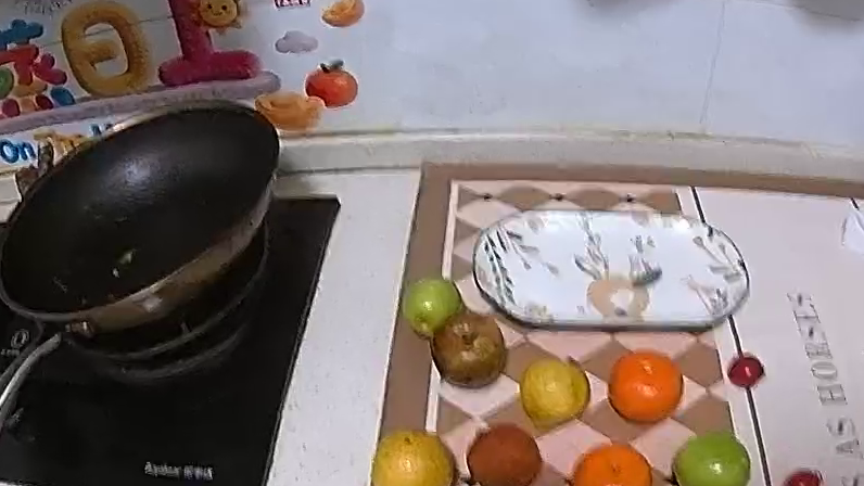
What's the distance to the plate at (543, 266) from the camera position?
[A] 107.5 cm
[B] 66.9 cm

B

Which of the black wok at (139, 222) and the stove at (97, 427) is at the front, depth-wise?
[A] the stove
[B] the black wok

A

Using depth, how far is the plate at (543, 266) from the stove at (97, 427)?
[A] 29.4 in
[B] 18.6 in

B

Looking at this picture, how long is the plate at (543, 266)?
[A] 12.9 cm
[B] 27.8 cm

B

